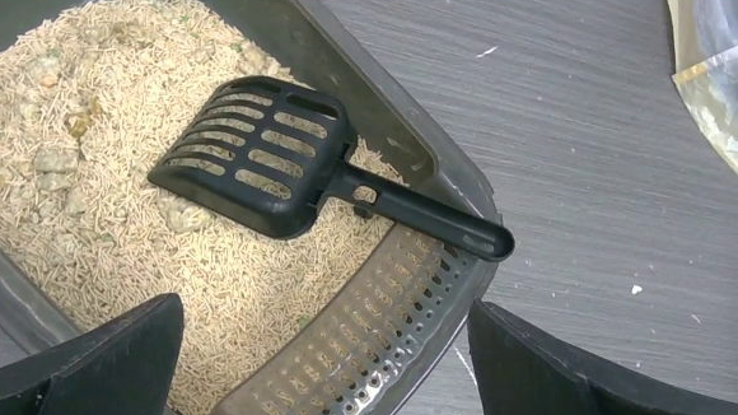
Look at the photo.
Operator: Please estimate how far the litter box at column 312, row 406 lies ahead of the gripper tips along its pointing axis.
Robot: Approximately 0.9 in
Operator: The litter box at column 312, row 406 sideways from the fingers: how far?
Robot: 0.3 in to the left
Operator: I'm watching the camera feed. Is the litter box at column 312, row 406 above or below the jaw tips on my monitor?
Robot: Below
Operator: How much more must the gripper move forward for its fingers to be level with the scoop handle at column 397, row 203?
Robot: Approximately 5.2 in
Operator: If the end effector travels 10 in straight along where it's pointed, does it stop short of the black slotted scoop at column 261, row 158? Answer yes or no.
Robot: No
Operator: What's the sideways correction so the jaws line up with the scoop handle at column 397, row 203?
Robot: 1.6 in to the right
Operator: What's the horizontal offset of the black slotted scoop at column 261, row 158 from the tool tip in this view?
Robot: 1.6 in to the left
